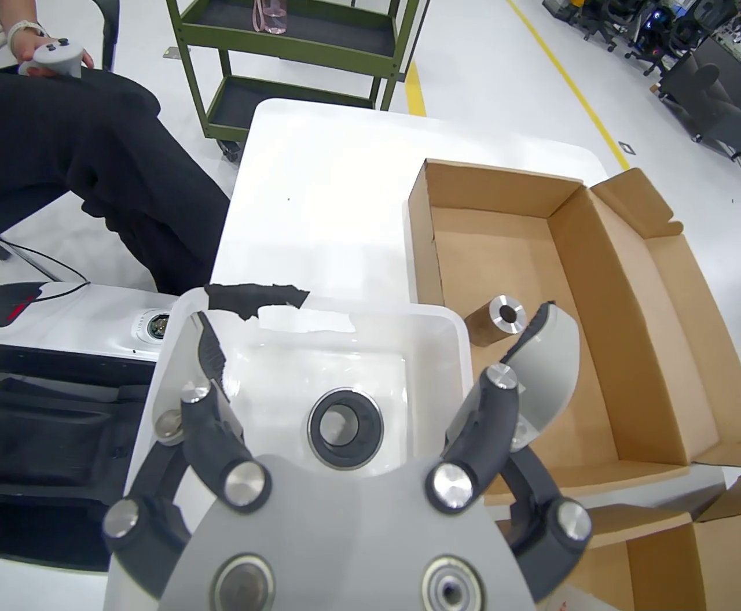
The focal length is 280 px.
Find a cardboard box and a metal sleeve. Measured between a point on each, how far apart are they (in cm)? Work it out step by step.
Cardboard box: at (598, 386), depth: about 28.6 cm
Metal sleeve: at (492, 323), depth: about 24.9 cm
Difference across the image: about 15.8 cm
Depth difference = 28.6 - 24.9 = 3.7 cm
Straight-line distance = sqrt(difference across the image^2 + depth difference^2) = sqrt(15.8^2 + 3.7^2) = 16.2 cm
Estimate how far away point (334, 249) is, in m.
0.320
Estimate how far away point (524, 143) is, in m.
0.451
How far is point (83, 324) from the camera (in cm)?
46.2
